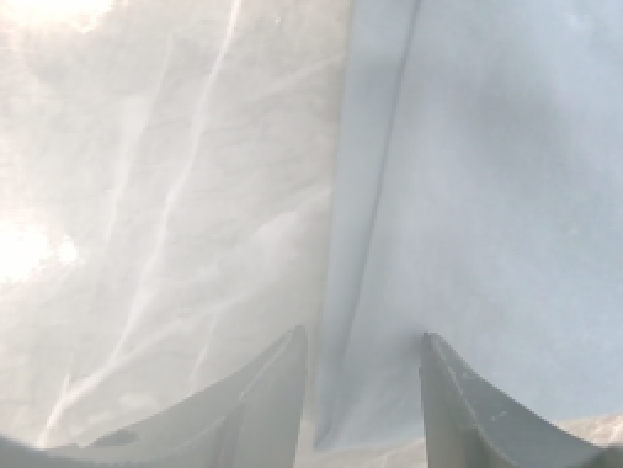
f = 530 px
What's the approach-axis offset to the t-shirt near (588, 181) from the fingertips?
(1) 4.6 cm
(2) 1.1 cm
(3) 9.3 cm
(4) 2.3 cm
(1)
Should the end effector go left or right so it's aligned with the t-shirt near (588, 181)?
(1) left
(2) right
(2)
